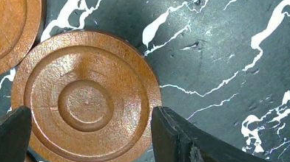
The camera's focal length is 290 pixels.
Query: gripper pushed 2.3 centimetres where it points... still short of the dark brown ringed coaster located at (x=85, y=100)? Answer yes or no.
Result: Yes
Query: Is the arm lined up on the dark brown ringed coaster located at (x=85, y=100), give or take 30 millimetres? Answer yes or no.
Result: No
